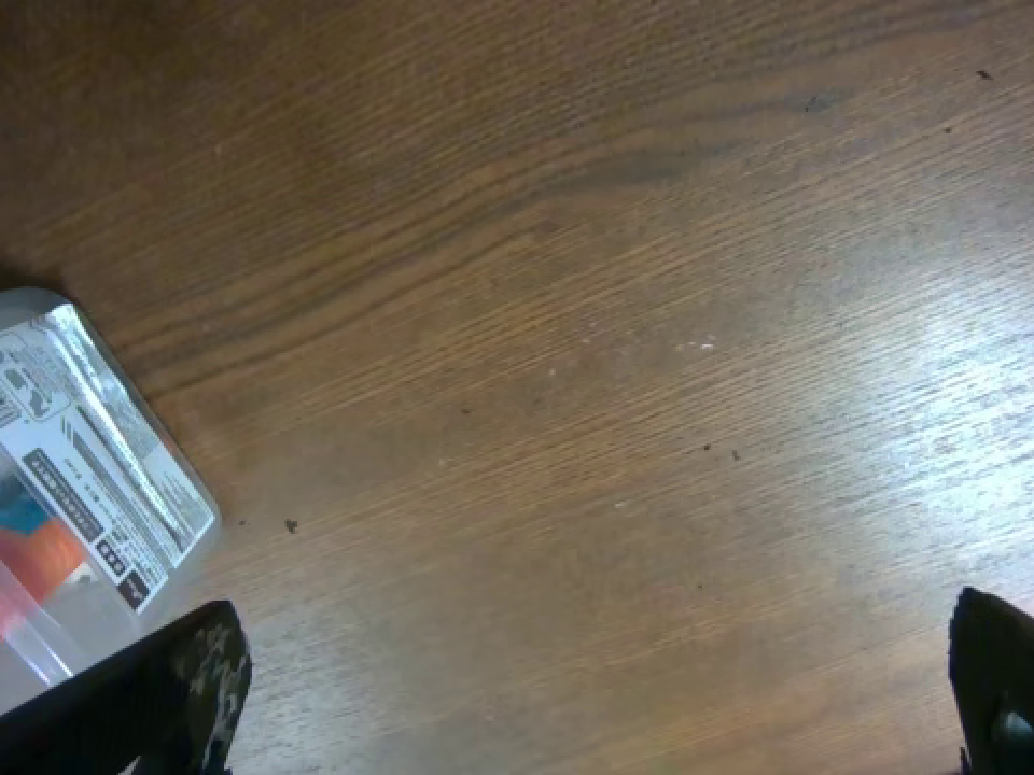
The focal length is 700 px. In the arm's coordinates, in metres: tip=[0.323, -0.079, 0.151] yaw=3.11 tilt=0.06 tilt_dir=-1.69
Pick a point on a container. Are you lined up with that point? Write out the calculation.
Container: pixel (29, 440)
Spot straight below the gripper: (571, 320)
Offset right in the picture ≈ -0.153 m
Offset up in the picture ≈ -0.019 m
Picture right, in the arm's axes = (cos(yaw), sin(yaw)) = (cos(3.11), sin(3.11)) = (-1.000, 0.032)
Picture up, in the arm's axes = (-sin(yaw), cos(yaw)) = (-0.032, -1.000)
Move = offset right × picture right + offset up × picture up = -0.153 × (-1.000, 0.032) + (-0.019) × (-0.032, -1.000) = (0.154, 0.014) m
Goal = tip + move = (0.323, -0.079) + (0.154, 0.014) = (0.477, -0.065) m
Length of the move = √(0.154² + 0.014²) = 0.155 m
Lined up (within 0.02 m)? 0.155 ≥ 0.02, so no
